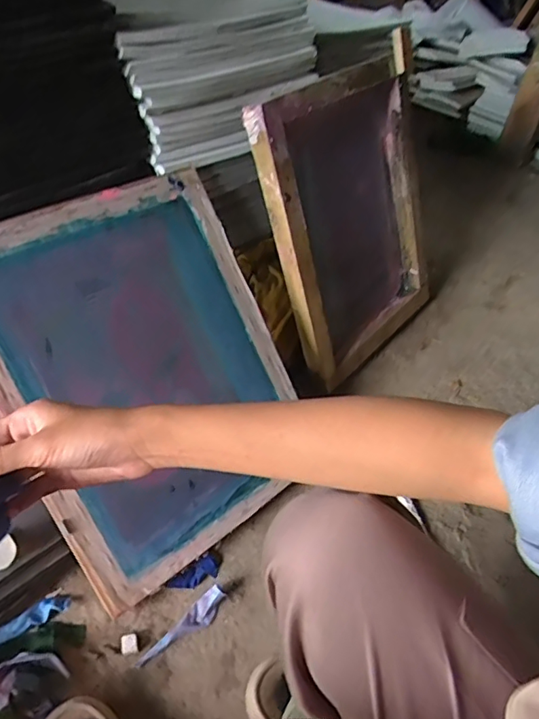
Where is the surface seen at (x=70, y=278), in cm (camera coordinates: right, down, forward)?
(-23.9, -9.7, 62.0)

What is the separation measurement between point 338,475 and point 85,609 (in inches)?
18.96

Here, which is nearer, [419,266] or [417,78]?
[419,266]

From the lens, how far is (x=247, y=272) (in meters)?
0.859

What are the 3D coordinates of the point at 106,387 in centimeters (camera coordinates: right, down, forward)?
(-19.5, 3.4, 62.0)

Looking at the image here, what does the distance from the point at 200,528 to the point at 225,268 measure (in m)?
0.354

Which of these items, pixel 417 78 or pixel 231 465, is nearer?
pixel 231 465

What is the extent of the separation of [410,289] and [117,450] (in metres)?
0.869

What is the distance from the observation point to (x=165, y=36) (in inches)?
24.25

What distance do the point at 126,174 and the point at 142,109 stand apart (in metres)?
0.097

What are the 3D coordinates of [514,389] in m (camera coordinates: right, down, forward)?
(0.435, 0.052, 0.919)

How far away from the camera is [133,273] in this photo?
664mm

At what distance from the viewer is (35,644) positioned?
23.54 inches

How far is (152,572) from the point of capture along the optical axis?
642 mm

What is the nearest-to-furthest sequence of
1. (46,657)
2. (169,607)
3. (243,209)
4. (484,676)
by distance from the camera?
(484,676) → (46,657) → (169,607) → (243,209)

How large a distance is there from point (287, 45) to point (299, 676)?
2.494 feet

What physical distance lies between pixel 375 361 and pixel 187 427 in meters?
0.666

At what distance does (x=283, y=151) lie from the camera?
2.306 feet

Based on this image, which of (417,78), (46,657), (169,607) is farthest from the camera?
(417,78)

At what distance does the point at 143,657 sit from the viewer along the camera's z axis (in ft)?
2.011

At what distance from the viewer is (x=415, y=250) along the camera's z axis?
102.6cm

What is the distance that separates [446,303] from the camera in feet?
3.627

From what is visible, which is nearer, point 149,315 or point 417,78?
point 149,315
